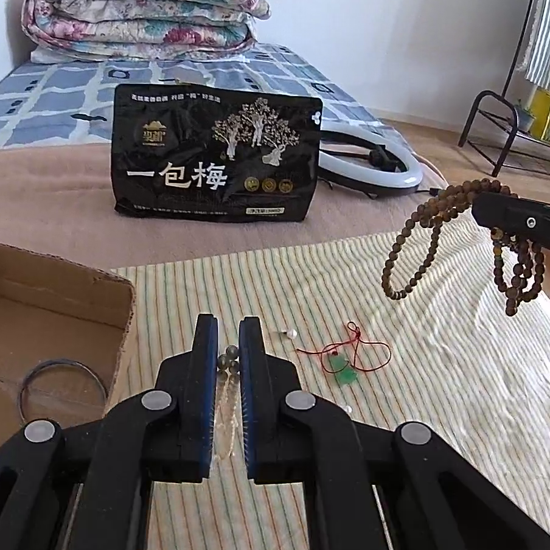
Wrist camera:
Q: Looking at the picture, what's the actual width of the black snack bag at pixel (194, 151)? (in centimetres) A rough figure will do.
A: Best guess: 15 centimetres.
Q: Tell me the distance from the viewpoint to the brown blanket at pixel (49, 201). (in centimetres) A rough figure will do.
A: I'd estimate 43 centimetres.
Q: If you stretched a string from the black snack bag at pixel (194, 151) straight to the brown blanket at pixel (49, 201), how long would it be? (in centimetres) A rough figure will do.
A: About 19 centimetres.
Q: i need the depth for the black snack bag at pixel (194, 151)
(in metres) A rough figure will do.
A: I'd estimate 0.41 metres.
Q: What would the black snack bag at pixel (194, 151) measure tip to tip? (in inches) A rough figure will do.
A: About 9 inches, I think.
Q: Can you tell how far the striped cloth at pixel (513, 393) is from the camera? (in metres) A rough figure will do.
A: Close to 0.28 metres.
